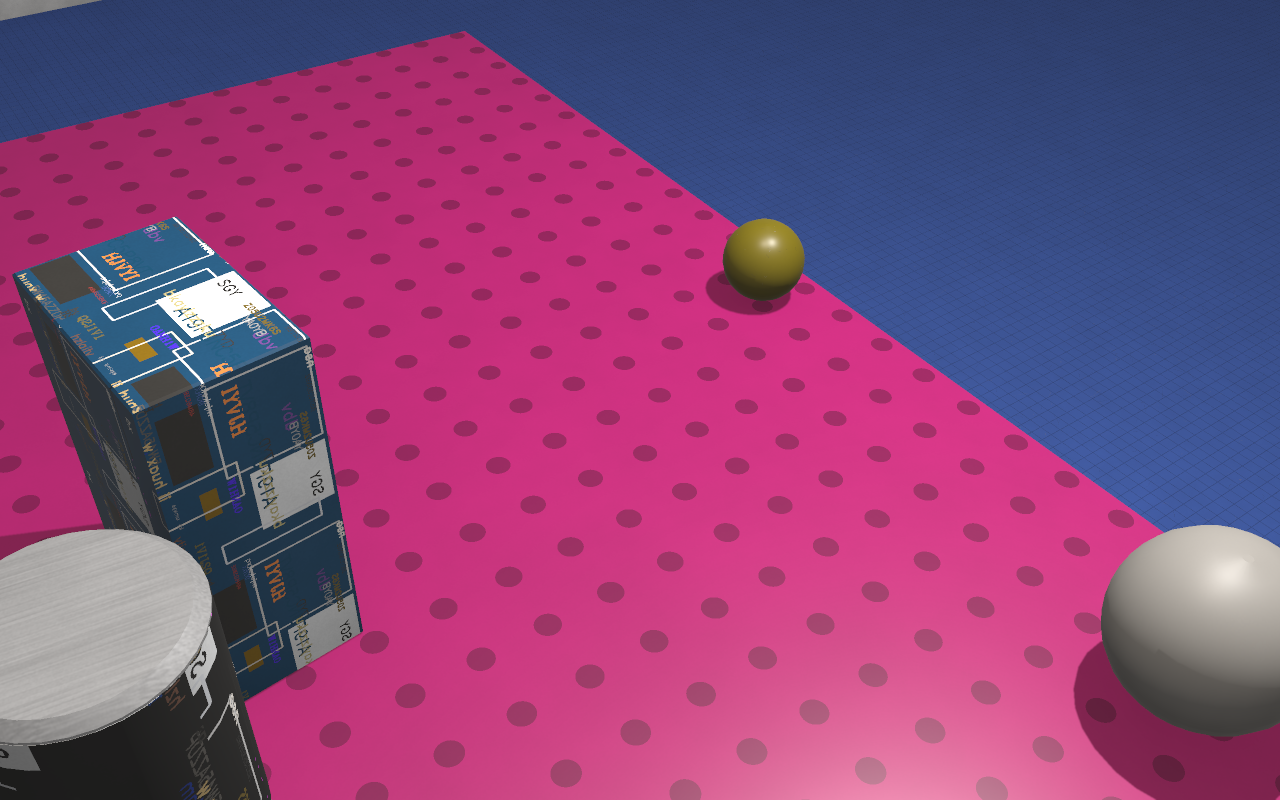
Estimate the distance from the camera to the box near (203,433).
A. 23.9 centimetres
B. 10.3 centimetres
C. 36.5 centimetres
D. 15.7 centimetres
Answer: C. 36.5 centimetres
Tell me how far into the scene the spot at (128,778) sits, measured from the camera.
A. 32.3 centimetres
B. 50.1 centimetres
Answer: A. 32.3 centimetres
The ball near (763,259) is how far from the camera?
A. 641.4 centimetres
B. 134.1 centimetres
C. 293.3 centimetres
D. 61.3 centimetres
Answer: D. 61.3 centimetres
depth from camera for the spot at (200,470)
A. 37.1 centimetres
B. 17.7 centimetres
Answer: A. 37.1 centimetres
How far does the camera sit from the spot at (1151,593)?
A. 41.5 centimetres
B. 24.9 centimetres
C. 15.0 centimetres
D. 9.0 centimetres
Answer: A. 41.5 centimetres
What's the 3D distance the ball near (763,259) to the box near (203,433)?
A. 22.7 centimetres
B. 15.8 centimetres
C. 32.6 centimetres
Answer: C. 32.6 centimetres
